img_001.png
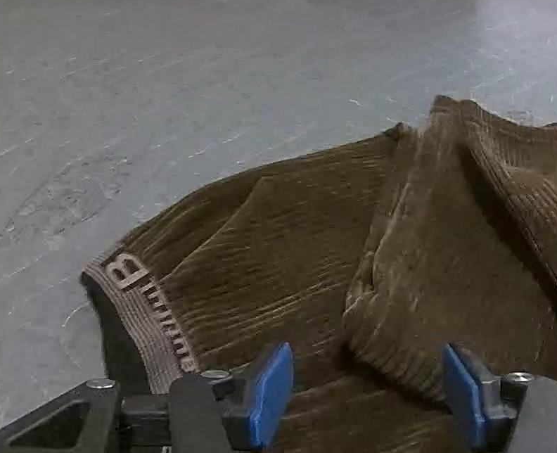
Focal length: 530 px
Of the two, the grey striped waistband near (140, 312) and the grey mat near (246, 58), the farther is the grey mat.
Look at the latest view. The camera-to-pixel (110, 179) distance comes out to 19.6 in.
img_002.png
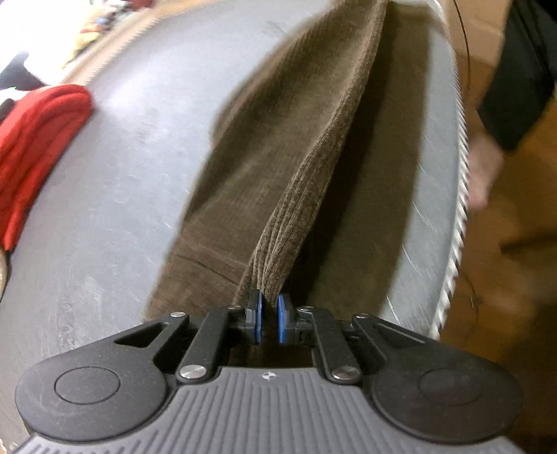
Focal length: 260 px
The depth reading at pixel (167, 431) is 1.6 in.
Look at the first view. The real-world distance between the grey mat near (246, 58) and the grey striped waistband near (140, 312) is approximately 14.6 in.
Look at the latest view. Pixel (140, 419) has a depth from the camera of 1.6 in.
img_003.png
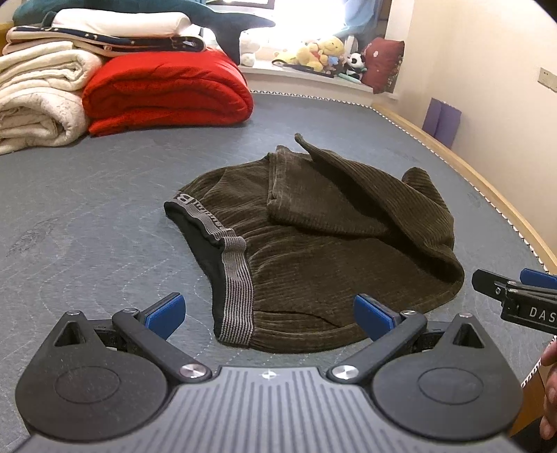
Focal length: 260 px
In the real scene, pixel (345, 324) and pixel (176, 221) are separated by 13.2 in, point to point.
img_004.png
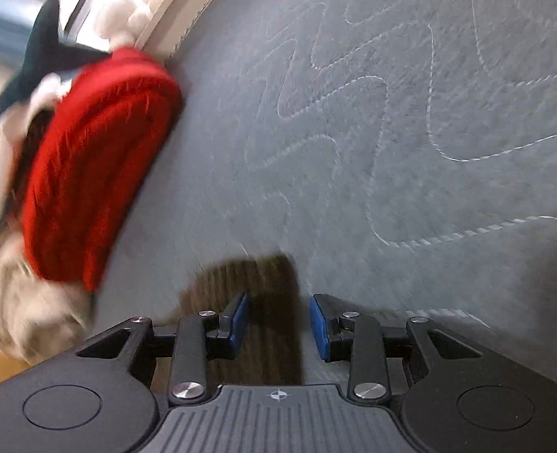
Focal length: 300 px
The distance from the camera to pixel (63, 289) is 26.7 in.
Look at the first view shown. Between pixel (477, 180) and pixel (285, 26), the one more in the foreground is pixel (477, 180).
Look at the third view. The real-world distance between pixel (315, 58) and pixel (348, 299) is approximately 66.7 in.
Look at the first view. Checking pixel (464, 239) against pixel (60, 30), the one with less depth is pixel (464, 239).
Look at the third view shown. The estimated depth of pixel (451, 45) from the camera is 40.3 in.
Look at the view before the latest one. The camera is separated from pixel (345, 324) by 13.6 in.
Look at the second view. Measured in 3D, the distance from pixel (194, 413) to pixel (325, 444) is 1.2 in.
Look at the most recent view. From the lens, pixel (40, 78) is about 20.8 in away.
